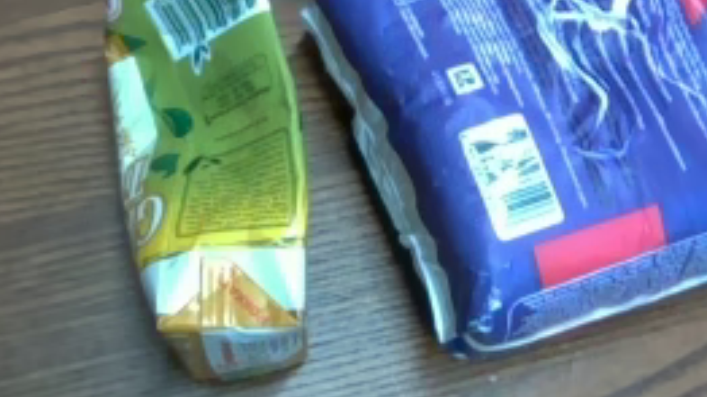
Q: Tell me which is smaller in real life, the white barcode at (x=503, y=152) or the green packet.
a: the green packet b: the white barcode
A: b
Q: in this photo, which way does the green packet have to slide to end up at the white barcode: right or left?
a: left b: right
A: b
